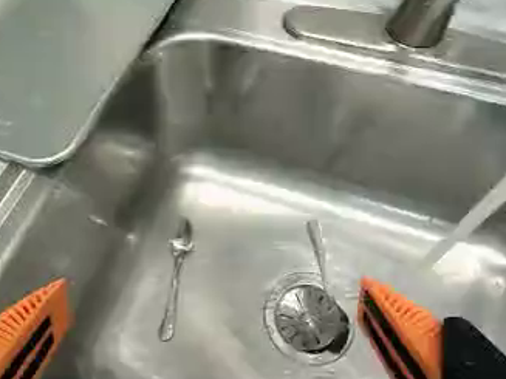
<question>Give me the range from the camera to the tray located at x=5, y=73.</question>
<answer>around 376 millimetres</answer>
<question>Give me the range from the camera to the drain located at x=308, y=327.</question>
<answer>around 470 millimetres</answer>
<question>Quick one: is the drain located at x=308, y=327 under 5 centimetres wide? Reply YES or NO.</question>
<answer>NO</answer>
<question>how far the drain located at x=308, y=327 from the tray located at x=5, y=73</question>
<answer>around 452 millimetres</answer>
